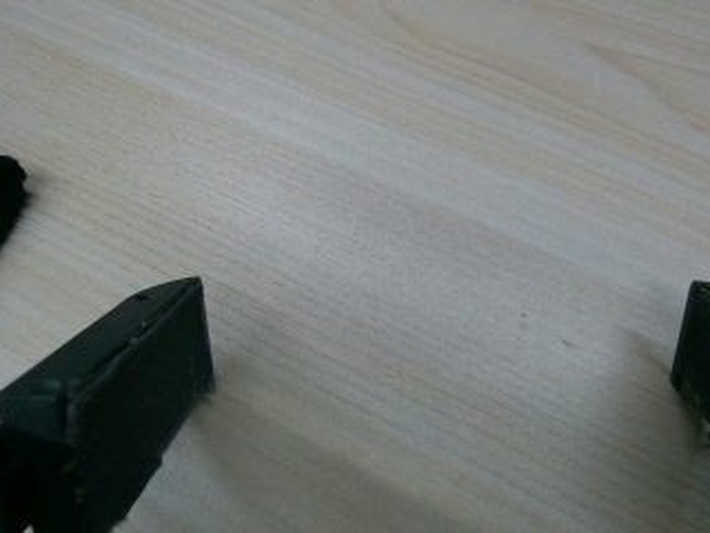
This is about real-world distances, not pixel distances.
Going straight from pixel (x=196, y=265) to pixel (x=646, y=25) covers 6 inches.
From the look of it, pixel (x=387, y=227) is 4 inches from the camera.
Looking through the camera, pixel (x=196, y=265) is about 4 inches away.
